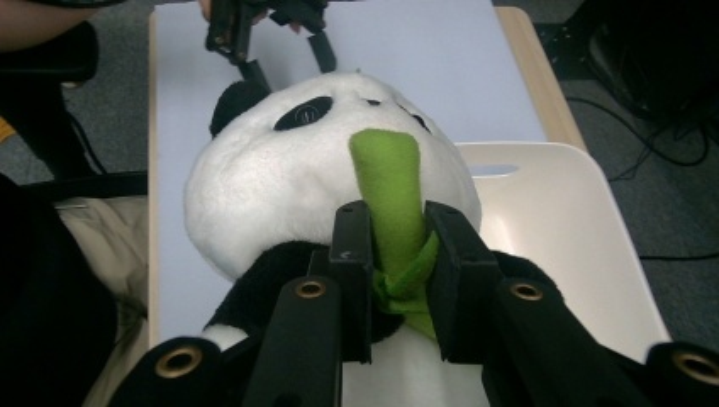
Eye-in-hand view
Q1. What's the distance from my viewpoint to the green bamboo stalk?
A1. About 10 cm from the camera.

